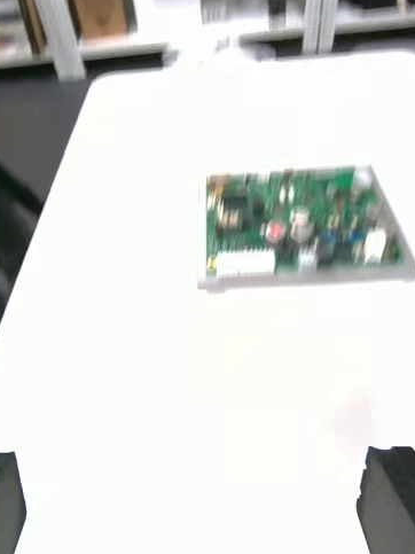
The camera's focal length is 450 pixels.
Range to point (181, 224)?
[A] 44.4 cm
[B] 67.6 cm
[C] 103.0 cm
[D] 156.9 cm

[B] 67.6 cm

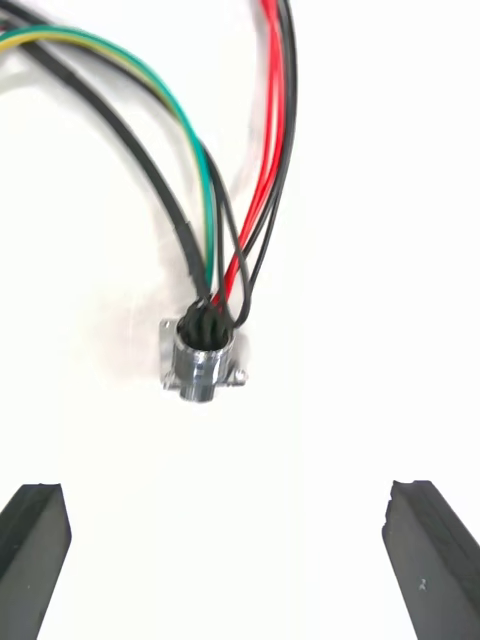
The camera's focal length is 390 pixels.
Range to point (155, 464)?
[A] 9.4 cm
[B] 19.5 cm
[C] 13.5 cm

[B] 19.5 cm

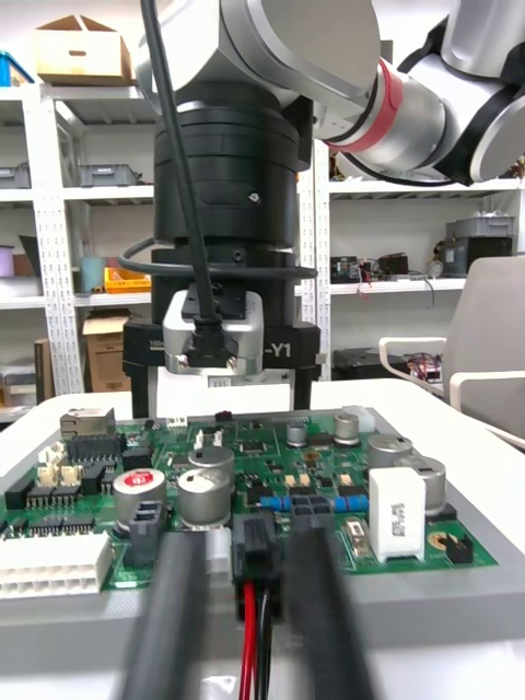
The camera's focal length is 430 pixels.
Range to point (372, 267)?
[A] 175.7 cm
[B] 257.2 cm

[B] 257.2 cm

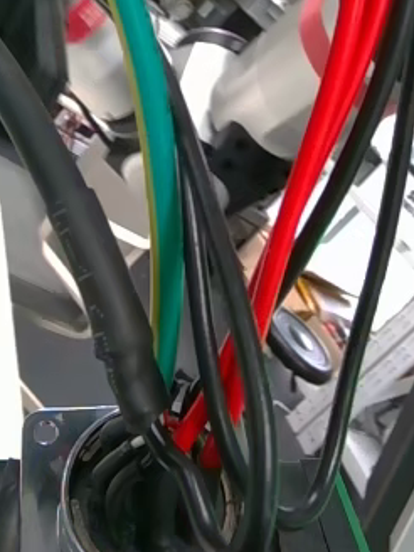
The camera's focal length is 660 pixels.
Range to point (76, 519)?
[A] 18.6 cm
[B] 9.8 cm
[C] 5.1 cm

[B] 9.8 cm

